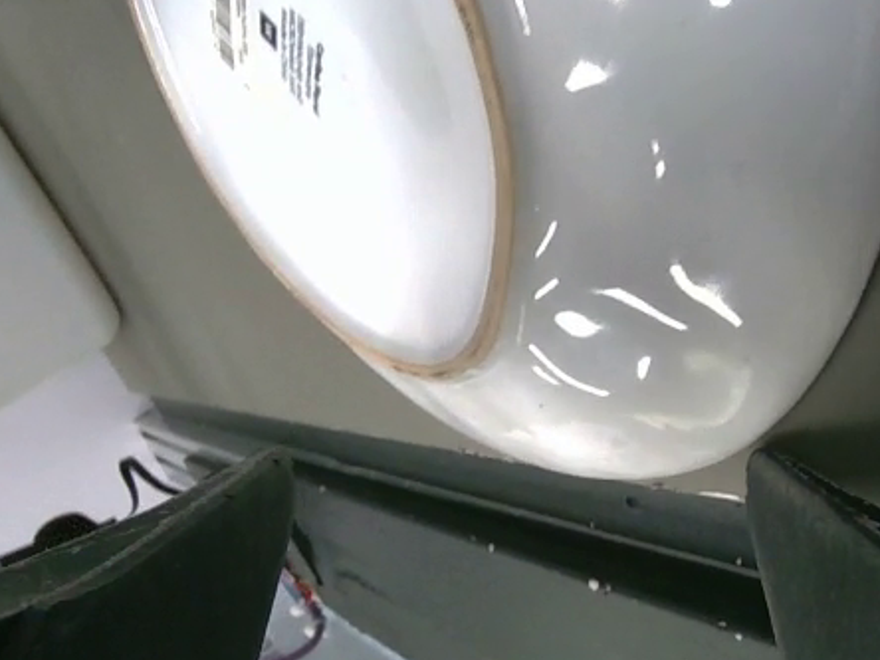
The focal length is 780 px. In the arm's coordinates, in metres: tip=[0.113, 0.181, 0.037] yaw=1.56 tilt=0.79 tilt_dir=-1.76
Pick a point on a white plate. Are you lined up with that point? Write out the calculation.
White plate: at (585, 189)
Where the gripper would land if lowered vertically: (551, 439)
Gap right in the picture ≈ 0.005 m
Gap up in the picture ≈ 0.059 m
Picture right, in the arm's axes = (cos(yaw), sin(yaw)) = (cos(1.56), sin(1.56)) = (0.011, 1.000)
Picture up, in the arm's axes = (-sin(yaw), cos(yaw)) = (-1.000, 0.011)
Move = gap right × picture right + gap up × picture up = 0.005 × (0.011, 1.000) + 0.059 × (-1.000, 0.011) = (-0.059, 0.006) m
Goal = tip + move = (0.113, 0.181) + (-0.059, 0.006) = (0.054, 0.187) m
Length of the move = √((-0.059)² + 0.006²) = 0.059 m
Lined up (within 0.02 m)? 0.059 ≥ 0.02, so no
